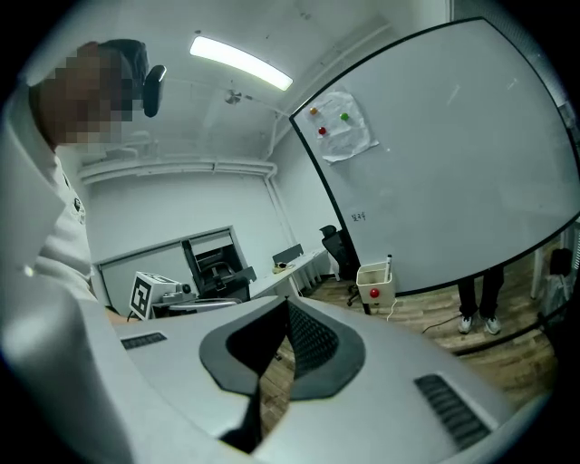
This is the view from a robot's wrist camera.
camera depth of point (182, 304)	7 in
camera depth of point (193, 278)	70 in
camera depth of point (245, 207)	103 in
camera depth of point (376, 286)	15 in
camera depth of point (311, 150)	21 in
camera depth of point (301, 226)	119 in
